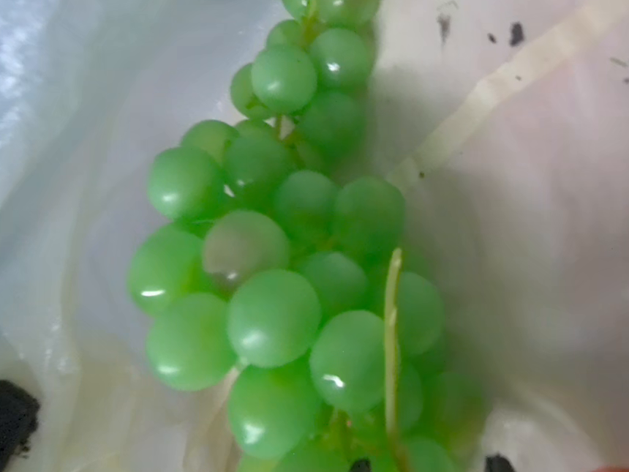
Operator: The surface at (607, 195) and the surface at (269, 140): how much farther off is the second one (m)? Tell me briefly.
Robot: Close to 0.046 meters.
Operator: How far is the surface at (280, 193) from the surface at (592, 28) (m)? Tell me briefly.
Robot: ~0.084 meters
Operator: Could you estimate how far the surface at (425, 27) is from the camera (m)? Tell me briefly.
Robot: Its depth is about 0.131 meters.
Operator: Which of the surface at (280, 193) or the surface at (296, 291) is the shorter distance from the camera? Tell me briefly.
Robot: Should be the surface at (296, 291).
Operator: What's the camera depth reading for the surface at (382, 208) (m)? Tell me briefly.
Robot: Looks like 0.126 meters.
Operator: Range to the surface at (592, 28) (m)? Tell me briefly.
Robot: Somewhere near 0.094 meters.
